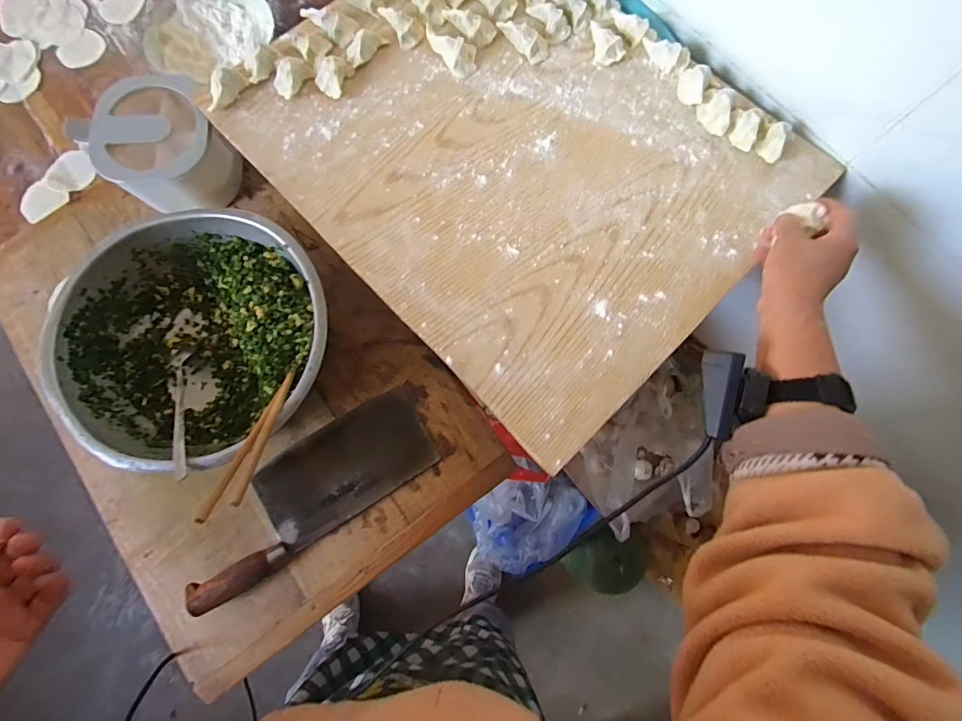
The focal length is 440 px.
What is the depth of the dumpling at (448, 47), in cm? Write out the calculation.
Endpoints: (426, 23), (469, 75)
Real size: about 7.9 cm
Apparent size = sqrt((469 - 426)^2 + (75 - 23)^2) = 67 px
Depth = focal length * real size / apparent size = 440 * 7.9 / 67 = 51.9 cm
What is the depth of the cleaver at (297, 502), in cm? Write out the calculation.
Endpoints: (186, 593), (427, 429)
Real size: about 32.2 cm
Apparent size = sqrt((427 - 186)^2 + (593 - 429)^2) = 292 px
Depth = focal length * real size / apparent size = 440 * 32.2 / 292 = 48.5 cm
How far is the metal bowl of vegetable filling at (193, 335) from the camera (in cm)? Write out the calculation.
Endpoints: (42, 342), (326, 342)
Real size: about 30.6 cm
Apparent size = 326 - 42 = 284 px
Depth = focal length * real size / apparent size = 440 * 30.6 / 284 = 47.4 cm
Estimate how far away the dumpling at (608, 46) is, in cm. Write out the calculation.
Endpoints: (597, 22), (597, 64)
Real size: about 5.0 cm
Apparent size = 64 - 22 = 42 px
Depth = focal length * real size / apparent size = 440 * 5.0 / 42 = 52.4 cm
